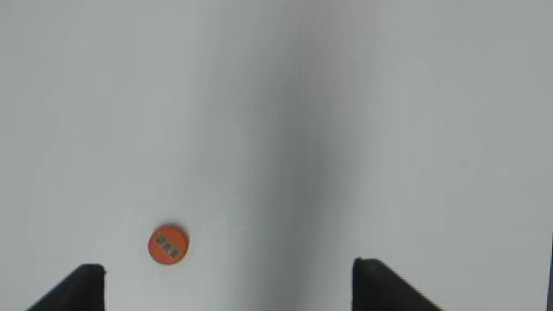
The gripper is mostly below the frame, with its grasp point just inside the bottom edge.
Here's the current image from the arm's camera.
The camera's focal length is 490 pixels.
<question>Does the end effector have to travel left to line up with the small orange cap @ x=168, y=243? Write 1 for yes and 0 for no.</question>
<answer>1</answer>
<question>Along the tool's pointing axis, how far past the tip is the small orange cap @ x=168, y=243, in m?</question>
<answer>0.211 m.</answer>
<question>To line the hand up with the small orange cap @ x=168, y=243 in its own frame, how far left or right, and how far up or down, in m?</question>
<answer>Left 0.042 m / down 0.104 m.</answer>
